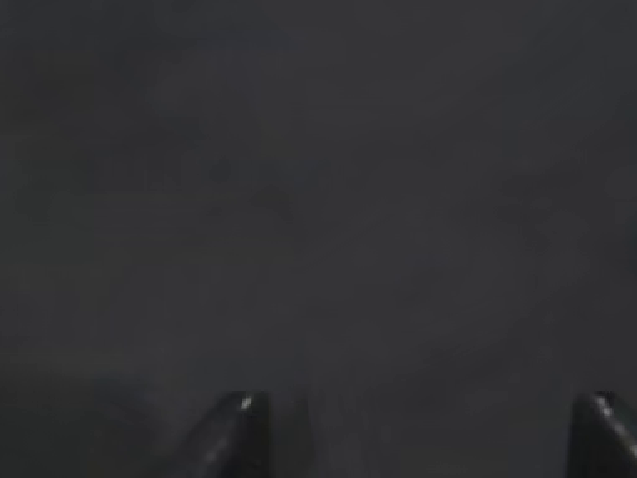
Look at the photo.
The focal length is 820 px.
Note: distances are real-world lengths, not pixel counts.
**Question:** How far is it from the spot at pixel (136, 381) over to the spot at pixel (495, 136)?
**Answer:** approximately 16.9 cm

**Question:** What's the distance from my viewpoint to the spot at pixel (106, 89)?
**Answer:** approximately 35.4 cm

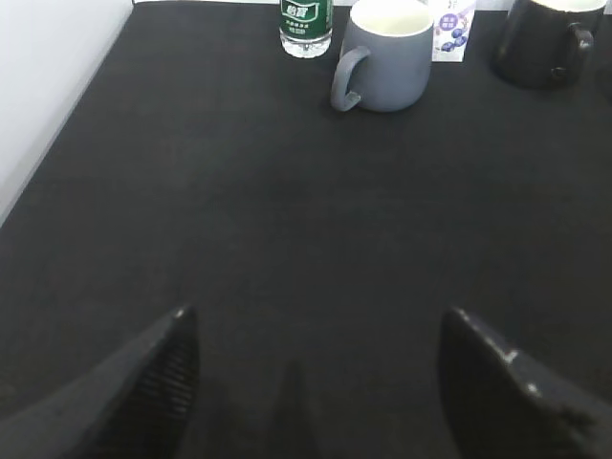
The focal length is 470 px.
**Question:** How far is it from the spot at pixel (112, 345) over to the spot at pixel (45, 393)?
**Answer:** approximately 4.4 cm

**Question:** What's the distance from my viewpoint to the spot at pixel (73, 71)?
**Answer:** approximately 51.5 cm

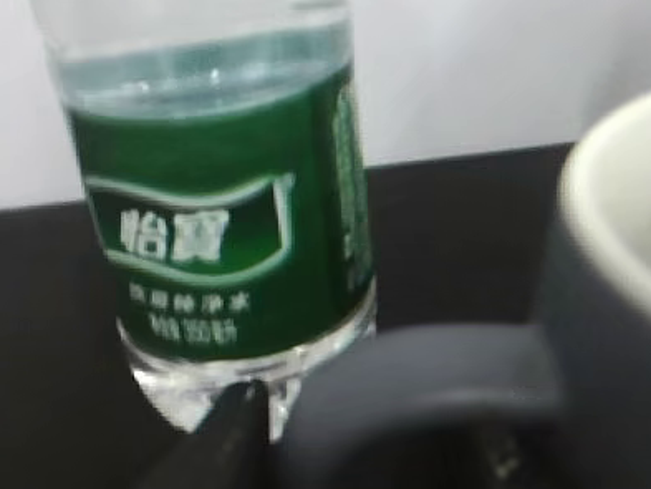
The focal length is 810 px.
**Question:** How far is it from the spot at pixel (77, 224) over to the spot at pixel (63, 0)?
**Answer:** approximately 14.7 cm

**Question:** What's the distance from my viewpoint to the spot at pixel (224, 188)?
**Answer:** approximately 14.9 cm

